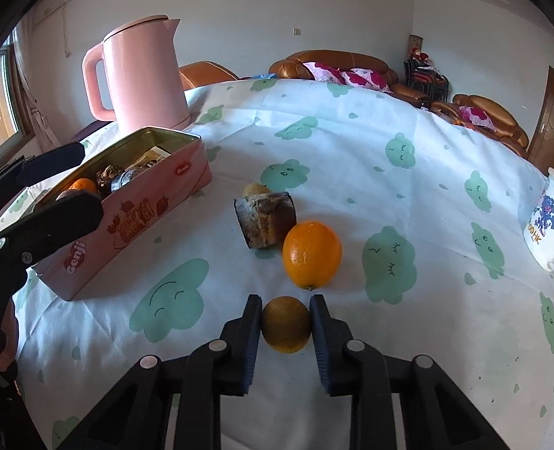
I want to know how far the point at [153, 124] is from the camera. In inches, please.
12.5 inches
I want to know how far the point at [369, 127] is from the camera. In inches, please.
11.4 inches
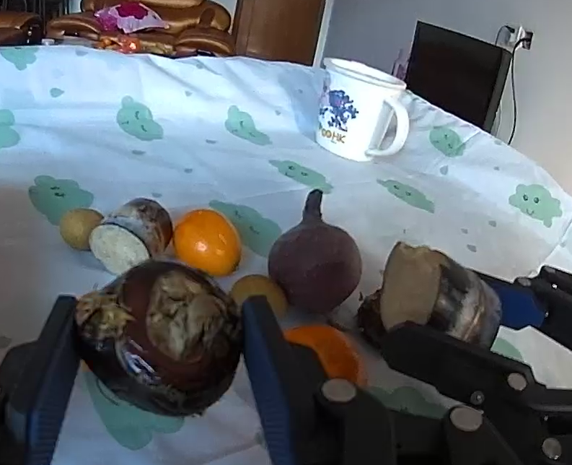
I want to know how far the point at [28, 193] is from the camera. In inches, please.
10.2 inches
I want to know how far the point at [112, 142] is from the camera. In inches, please.
14.3 inches
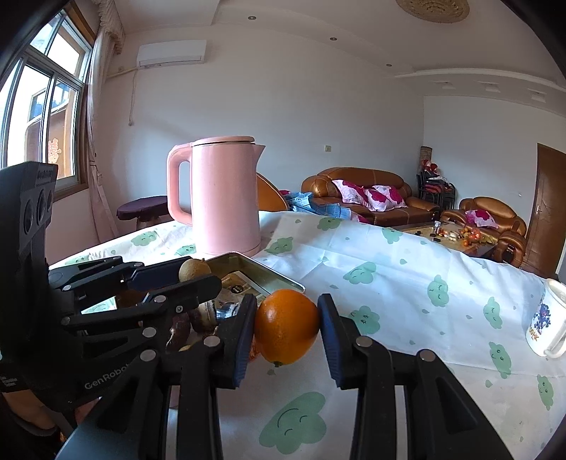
I want to know how far the point at [291, 74] is from the camera. In inches, please.
86.0 inches
I want to know how far the point at [341, 250] is from the camera. In inches, please.
15.9 inches
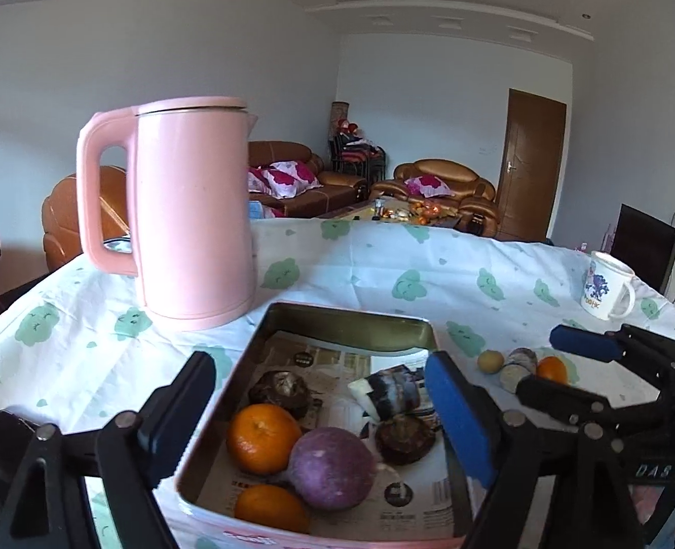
I want to know how far the point at [411, 257] is from the camera. In inches, please.
18.0 inches
I want to know how far the point at [512, 222] is from the camera. In inches, please.
153.1 inches
